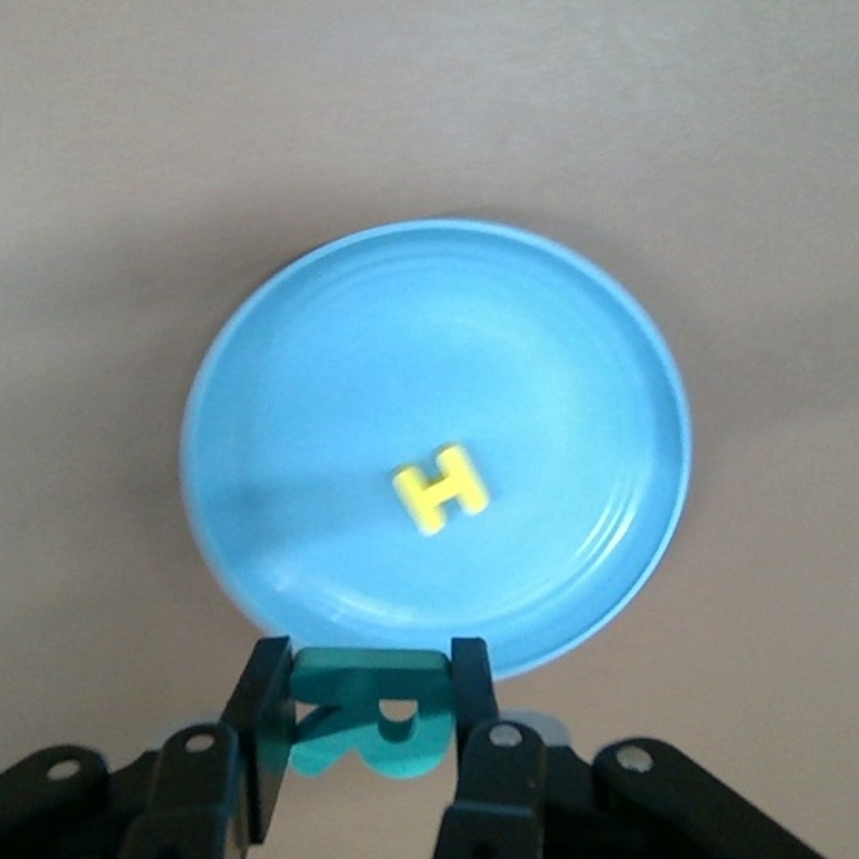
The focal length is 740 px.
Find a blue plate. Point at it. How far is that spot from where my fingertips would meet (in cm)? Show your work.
Where the fingertips would meet: at (370, 673), depth ≈ 16.4 cm
Blue plate: at (412, 339), depth ≈ 29.0 cm
Ahead = object depth - fingertip depth = 29.0 - 16.4 = 12.6 cm
Right of the fingertips ≈ 0.8 cm
Down from the fingertips ≈ -8.5 cm
Straight-line distance = √(ahead² + right² + down²) = √(12.6² + 0.8² + (-8.5)²) = 15.2 cm
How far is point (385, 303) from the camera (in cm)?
28.3
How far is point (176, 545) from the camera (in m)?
0.323
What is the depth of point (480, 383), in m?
0.296
